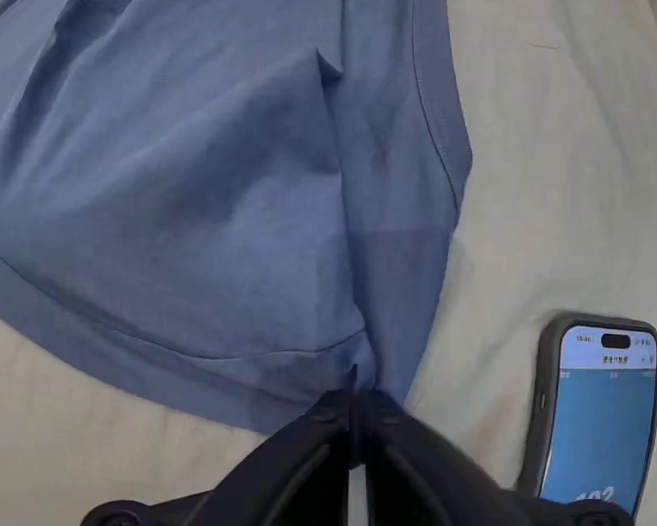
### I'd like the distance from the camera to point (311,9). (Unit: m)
0.136

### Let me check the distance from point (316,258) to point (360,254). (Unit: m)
0.016

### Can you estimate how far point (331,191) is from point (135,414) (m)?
0.130

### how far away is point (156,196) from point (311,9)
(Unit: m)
0.119

